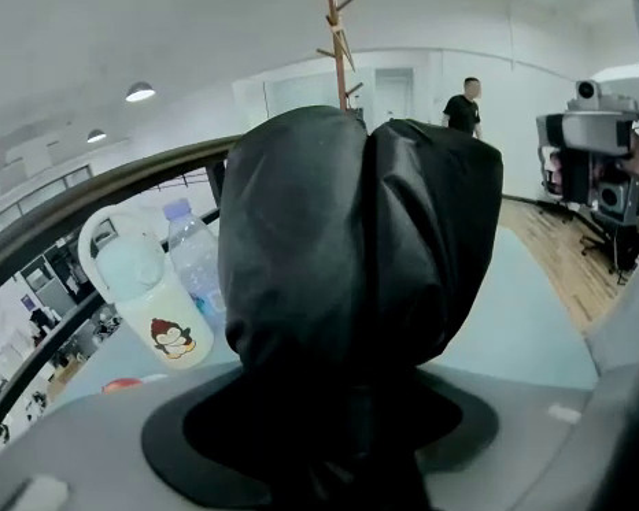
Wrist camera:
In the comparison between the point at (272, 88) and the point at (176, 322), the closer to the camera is the point at (176, 322).
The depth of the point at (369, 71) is 366 cm.
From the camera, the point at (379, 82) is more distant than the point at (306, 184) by 397 cm.
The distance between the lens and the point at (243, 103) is 369 cm.
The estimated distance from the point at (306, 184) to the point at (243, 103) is 509 cm.
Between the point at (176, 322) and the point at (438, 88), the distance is 475 cm.
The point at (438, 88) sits 287 cm from the camera.
